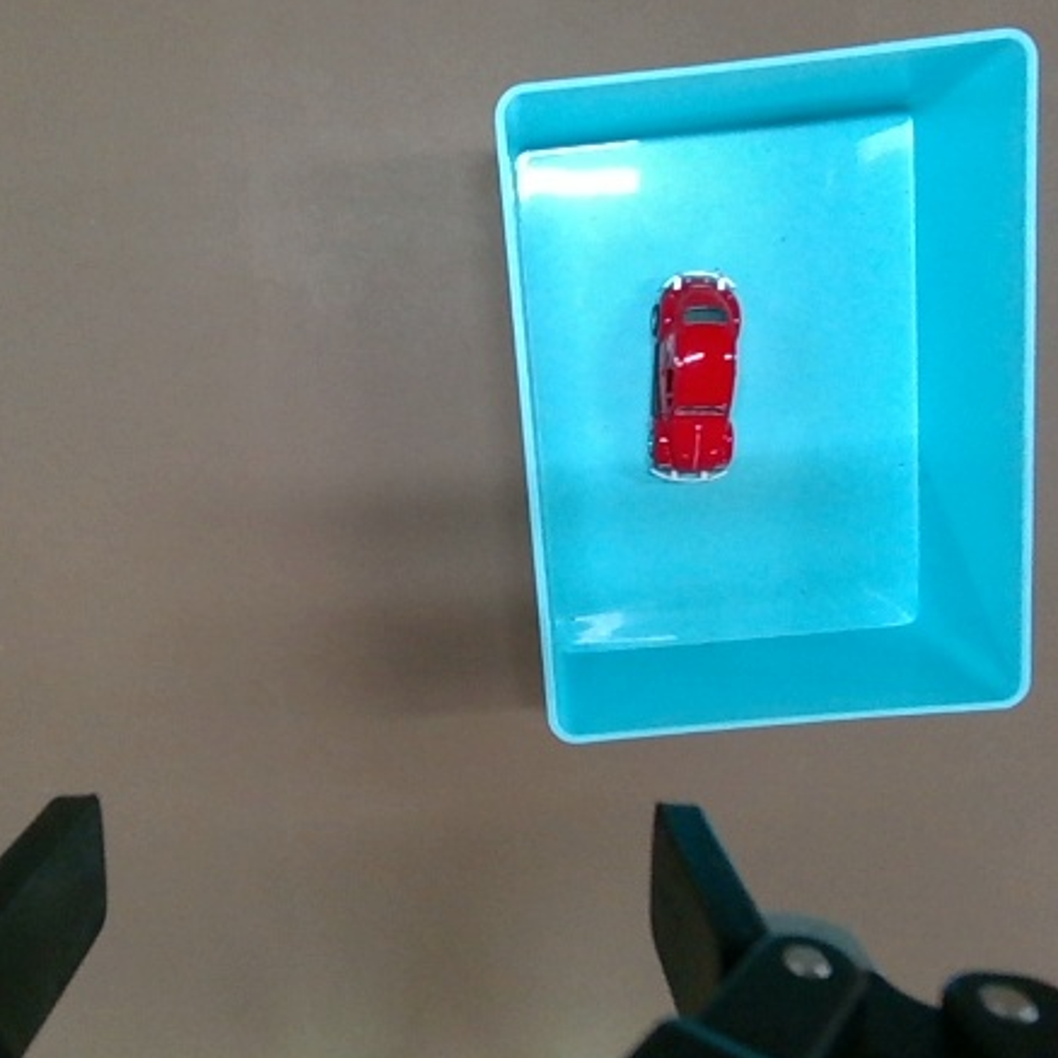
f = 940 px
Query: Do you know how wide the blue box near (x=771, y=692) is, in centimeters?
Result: 25.8 centimeters wide.
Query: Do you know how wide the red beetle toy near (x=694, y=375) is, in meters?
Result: It measures about 0.044 meters.
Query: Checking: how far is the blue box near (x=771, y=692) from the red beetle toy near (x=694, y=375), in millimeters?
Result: Estimated: 175 millimeters.
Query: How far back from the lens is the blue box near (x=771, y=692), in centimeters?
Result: 49.9 centimeters.
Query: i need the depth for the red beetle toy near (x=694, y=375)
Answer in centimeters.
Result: It's roughly 50.2 centimeters from the lens.
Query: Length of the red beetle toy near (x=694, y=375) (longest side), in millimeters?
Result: Best guess, 113 millimeters.
